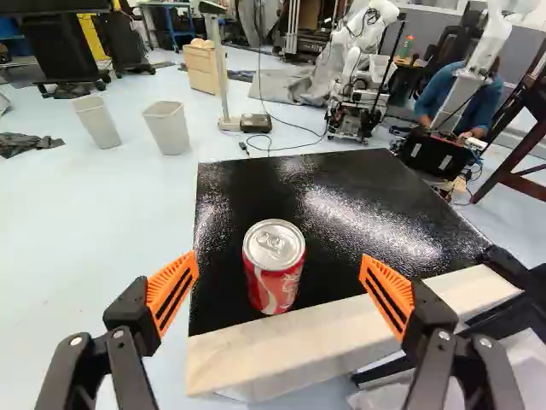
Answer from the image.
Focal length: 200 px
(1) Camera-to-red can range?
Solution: 19 cm.
